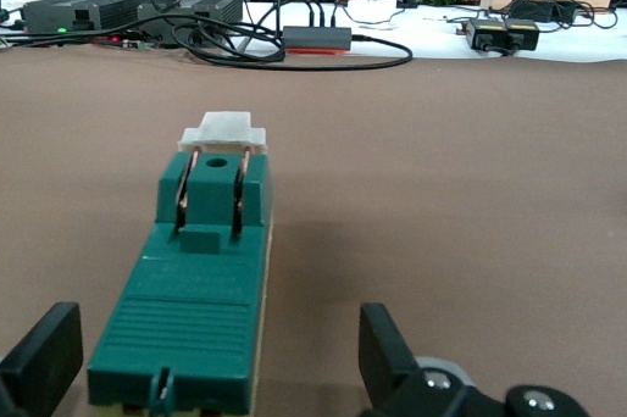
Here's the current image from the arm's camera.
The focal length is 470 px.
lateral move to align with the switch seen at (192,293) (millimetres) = left 11
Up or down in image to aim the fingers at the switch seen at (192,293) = up
